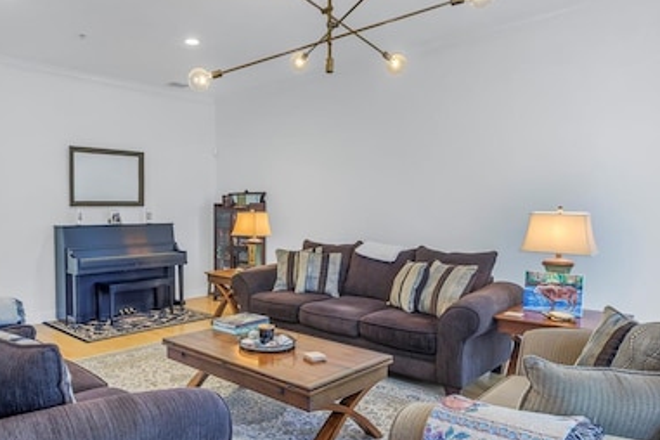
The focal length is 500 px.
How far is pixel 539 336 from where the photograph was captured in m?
2.71

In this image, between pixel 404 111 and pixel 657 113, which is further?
pixel 404 111

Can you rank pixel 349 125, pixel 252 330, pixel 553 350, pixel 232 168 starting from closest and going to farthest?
pixel 553 350, pixel 252 330, pixel 349 125, pixel 232 168

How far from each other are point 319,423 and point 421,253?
76.0 inches

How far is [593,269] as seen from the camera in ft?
13.5

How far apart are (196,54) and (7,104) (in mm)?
2054

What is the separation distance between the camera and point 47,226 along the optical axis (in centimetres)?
515

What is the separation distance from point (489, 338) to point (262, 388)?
6.19 feet

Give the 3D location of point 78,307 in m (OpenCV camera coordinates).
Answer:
(-2.74, 0.95, 5.04)

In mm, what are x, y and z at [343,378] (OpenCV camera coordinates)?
(57, 798, 2495)

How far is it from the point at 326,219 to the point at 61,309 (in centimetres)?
317

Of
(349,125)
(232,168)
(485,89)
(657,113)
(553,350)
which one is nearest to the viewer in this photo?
(553,350)

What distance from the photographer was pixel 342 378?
97.7 inches

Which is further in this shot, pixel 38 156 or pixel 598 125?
pixel 38 156

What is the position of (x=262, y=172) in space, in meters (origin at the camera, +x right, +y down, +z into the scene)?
(-0.89, -0.60, 6.30)

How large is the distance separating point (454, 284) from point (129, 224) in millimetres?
3975

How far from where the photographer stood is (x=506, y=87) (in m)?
4.49

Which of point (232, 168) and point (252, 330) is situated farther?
point (232, 168)

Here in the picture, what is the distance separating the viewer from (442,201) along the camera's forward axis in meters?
4.83

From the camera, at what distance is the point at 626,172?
3.97 metres

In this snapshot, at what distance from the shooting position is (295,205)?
5965 millimetres

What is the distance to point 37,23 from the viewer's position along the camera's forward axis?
3.86 metres

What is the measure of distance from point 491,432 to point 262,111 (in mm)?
5406
